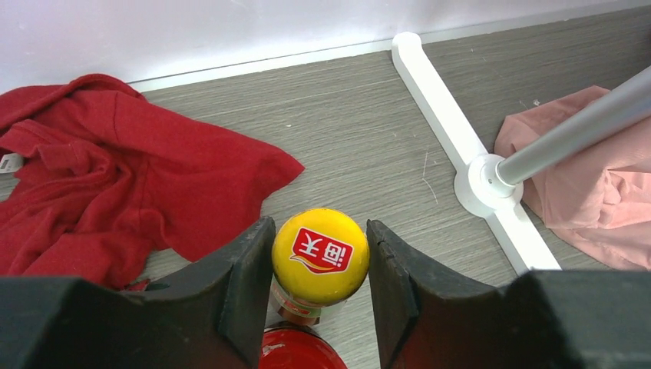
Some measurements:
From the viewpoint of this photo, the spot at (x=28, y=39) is 0.273 m away.
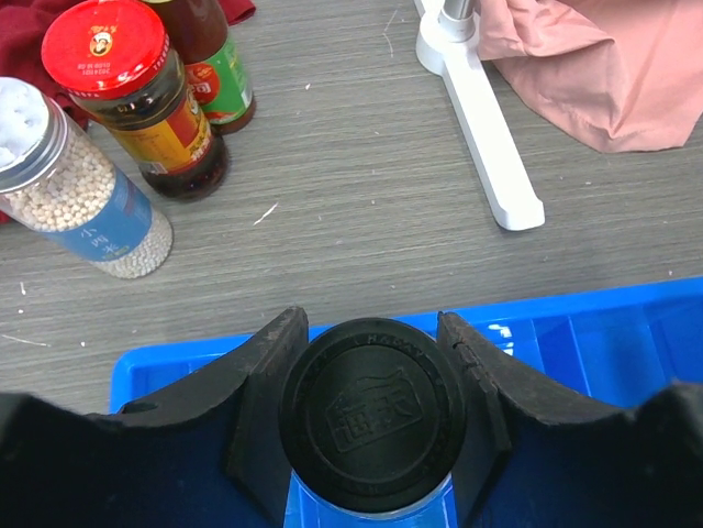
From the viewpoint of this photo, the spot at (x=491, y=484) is 0.078 m away.
